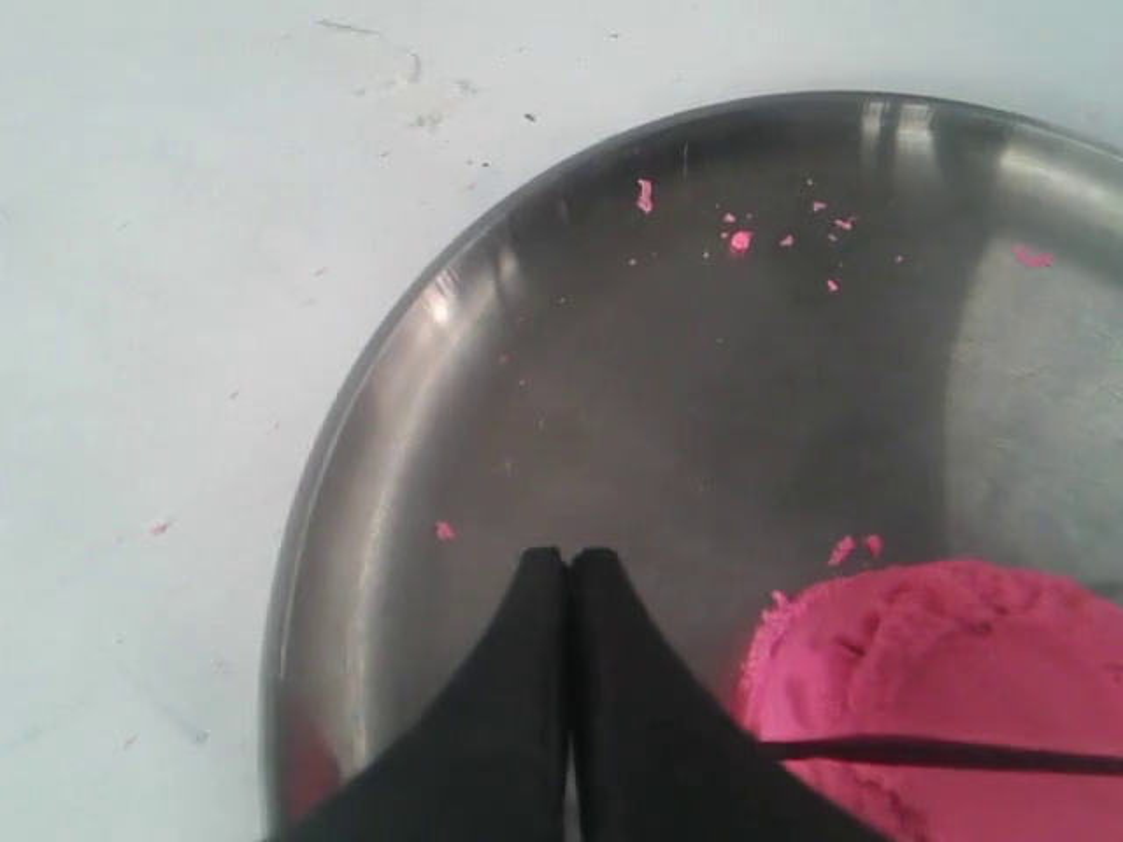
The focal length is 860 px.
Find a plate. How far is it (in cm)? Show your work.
Pixel: (704, 385)
Edge pixels: (601, 143), (740, 654)
Size in pixels = sqrt((740 - 601)**2 + (654 - 143)**2) = 530 px
Real size ~ 12.2 cm
Depth = focal length * real size / size in pixels = 860 * 12.2 / 530 = 19.8 cm
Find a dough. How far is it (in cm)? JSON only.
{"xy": [948, 660], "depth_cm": 13.3}
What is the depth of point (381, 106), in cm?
23.1
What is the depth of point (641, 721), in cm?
7.6
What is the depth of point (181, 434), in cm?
18.3
